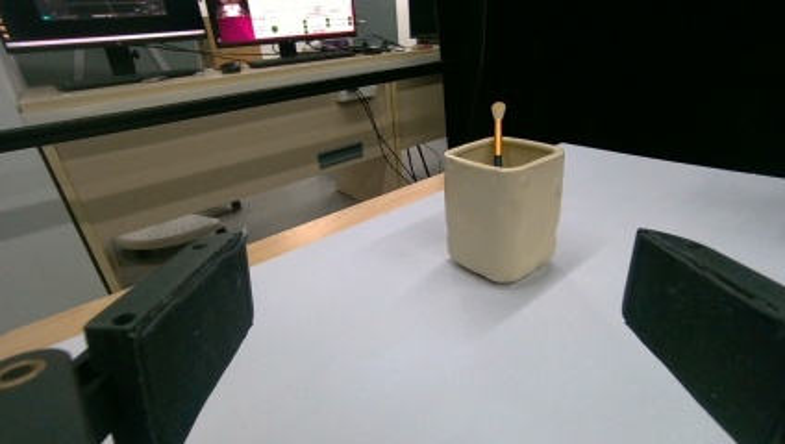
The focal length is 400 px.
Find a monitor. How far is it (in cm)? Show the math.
Pixel: (249, 23)
Edges: (213, 28), (356, 28)
Size in the image = 356 - 213 = 143 px
Real size ≈ 59.0 cm
Depth = focal length × real size / size in the image = 400 × 59.0 / 143 = 165.0 cm
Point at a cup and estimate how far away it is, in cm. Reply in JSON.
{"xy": [502, 198], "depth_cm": 30.6}
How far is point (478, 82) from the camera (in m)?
1.394
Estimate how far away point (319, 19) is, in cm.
170.8
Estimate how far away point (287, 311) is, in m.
0.344
